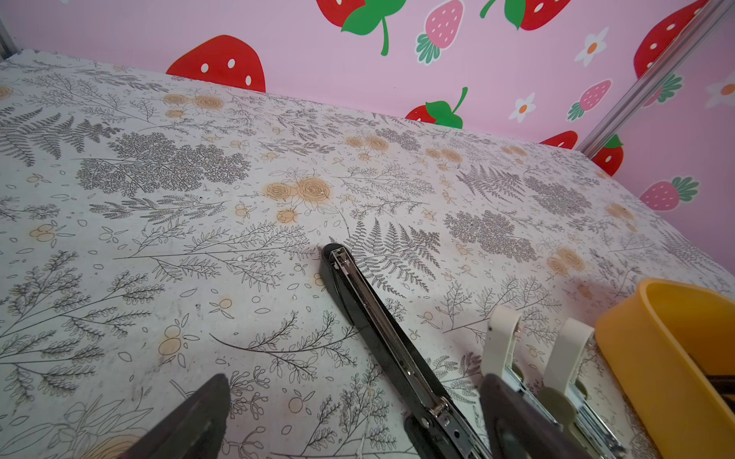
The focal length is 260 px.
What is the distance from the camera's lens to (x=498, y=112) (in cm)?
60.1

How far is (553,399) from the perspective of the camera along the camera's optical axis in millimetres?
205

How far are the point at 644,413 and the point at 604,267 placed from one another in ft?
0.679

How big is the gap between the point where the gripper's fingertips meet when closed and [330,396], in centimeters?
10.4

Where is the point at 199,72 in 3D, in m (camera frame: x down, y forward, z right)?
(-0.268, 0.439, -0.269)

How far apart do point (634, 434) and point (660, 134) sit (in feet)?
2.317

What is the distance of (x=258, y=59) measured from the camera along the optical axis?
0.442 m

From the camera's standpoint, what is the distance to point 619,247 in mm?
418

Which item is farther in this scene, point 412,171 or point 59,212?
point 412,171

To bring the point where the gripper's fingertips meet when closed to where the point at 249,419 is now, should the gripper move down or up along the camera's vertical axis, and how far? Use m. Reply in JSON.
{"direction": "down", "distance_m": 0.055}

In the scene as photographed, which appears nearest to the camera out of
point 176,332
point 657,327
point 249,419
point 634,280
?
point 249,419

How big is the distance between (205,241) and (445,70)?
529 millimetres

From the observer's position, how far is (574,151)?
67.8 cm

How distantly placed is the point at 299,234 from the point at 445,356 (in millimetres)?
175

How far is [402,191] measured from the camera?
1.188 feet

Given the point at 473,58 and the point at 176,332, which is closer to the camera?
the point at 176,332

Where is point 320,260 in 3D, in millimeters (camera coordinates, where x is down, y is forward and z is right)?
(19, 249, -36)

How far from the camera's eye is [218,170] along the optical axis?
29.7 cm

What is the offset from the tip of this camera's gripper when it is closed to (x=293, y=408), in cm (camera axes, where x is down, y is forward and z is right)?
(5.5, 7.8, -4.2)

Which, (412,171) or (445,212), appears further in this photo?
(412,171)

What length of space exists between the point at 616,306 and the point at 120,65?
2.431ft

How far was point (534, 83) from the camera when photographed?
0.568 meters

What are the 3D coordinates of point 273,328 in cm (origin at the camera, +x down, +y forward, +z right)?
(6.5, 20.2, -6.6)

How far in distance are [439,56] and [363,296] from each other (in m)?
0.496

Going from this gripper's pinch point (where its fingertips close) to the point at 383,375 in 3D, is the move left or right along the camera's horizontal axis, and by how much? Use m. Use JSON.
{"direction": "right", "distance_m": 0.021}

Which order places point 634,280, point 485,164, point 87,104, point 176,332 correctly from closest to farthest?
1. point 176,332
2. point 87,104
3. point 634,280
4. point 485,164

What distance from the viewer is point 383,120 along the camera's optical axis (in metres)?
0.498
